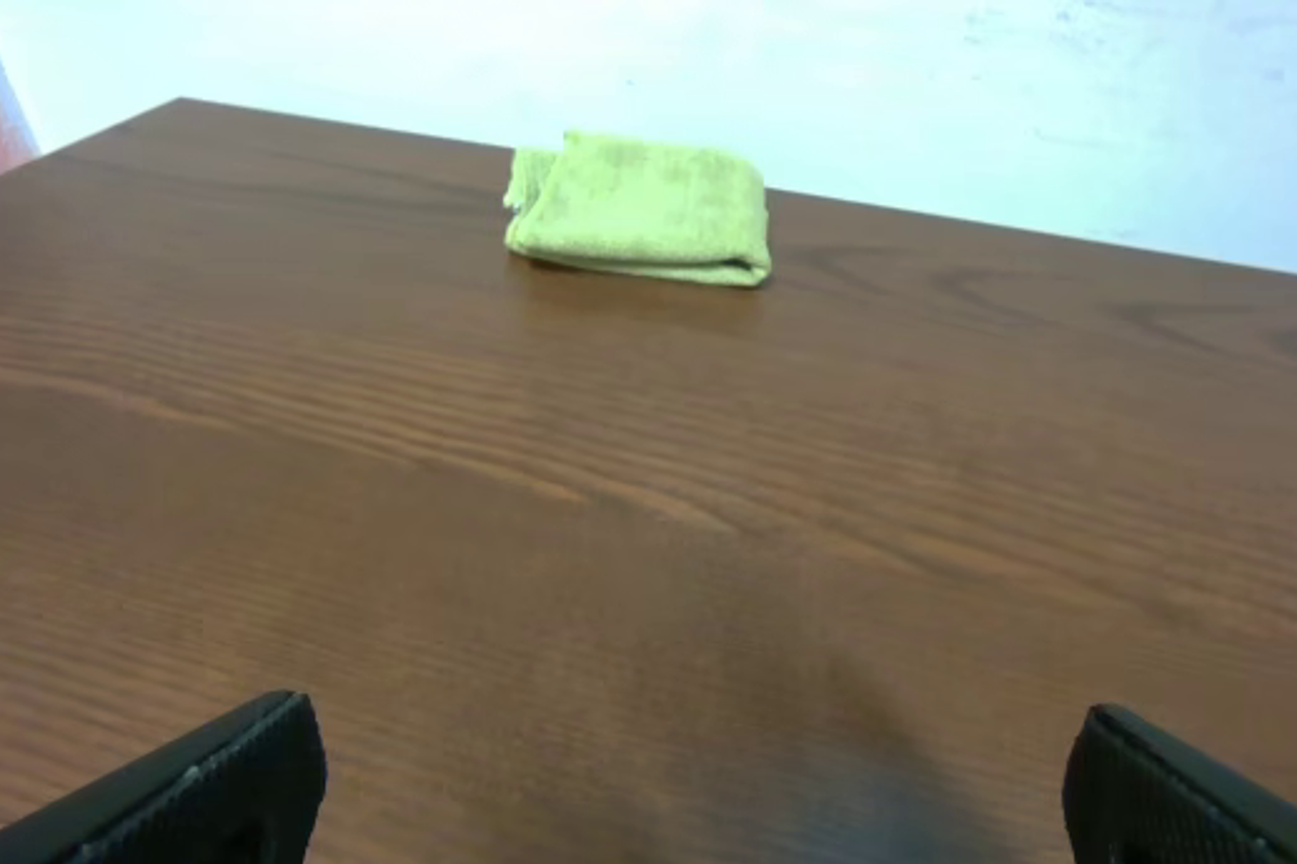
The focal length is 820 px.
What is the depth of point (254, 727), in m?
0.083
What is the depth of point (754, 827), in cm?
23.6
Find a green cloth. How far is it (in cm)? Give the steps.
Position in the image: (637, 209)
Endpoints: (510, 191), (763, 223)
Size in pixels = √((763 − 510)² + (223 − 191)²) = 255 px
Actual size ≈ 15.2 cm
Depth = focal length × actual size / size in pixels = 820 × 15.2 / 255 = 48.9 cm
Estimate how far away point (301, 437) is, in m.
0.352
